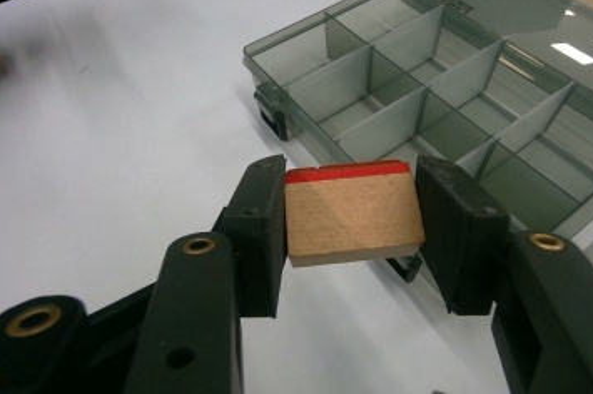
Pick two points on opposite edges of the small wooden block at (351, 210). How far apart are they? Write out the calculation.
Real size ~ 2.6 cm
Opposite edges: (347, 163), (357, 260)
Apparent size = sqrt((357 - 347)**2 + (260 - 163)**2) = 98 px
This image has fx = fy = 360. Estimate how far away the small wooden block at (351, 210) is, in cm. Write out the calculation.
Distance from the camera = focal length * real size / apparent size = 360 * 2.6 / 98 = 9.6 cm
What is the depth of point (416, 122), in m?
0.220
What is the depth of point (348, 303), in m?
0.180
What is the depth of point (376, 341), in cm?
17.0
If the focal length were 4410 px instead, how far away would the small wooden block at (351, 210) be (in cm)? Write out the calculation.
Distance from the camera = focal length * real size / apparent size = 4410 * 2.6 / 98 = 117.0 cm
